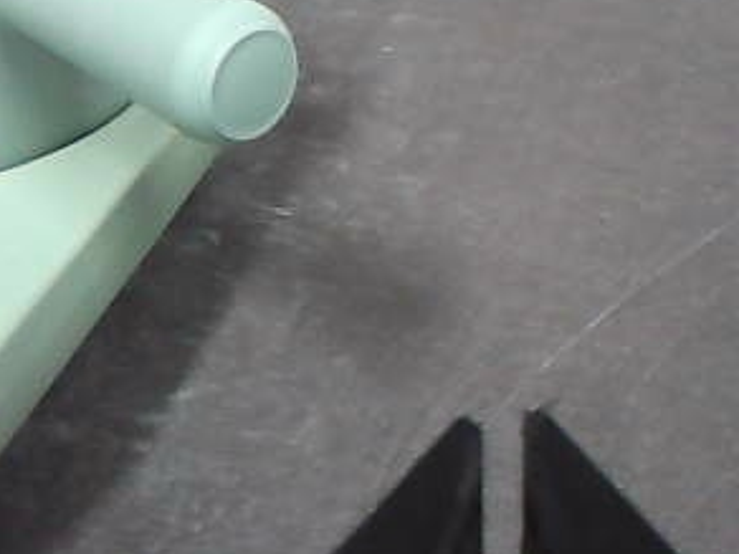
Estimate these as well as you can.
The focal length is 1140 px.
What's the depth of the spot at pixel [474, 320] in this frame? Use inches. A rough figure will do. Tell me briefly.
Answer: About 14in.
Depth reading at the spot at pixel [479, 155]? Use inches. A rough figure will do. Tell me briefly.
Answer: Around 17in.
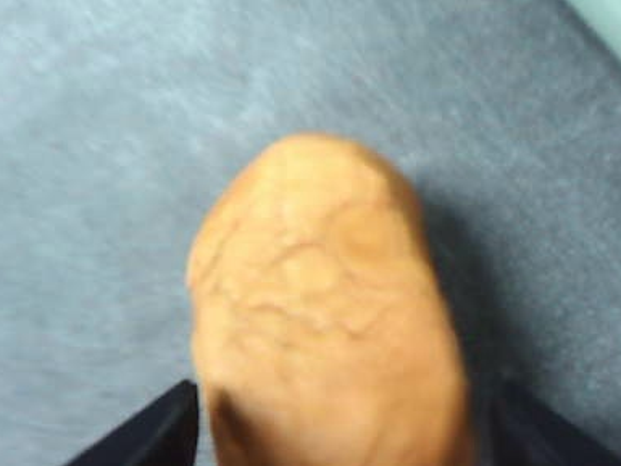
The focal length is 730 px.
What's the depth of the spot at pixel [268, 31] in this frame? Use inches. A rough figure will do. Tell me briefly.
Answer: About 8in.
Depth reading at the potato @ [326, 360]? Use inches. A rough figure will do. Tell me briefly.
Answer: Around 4in.
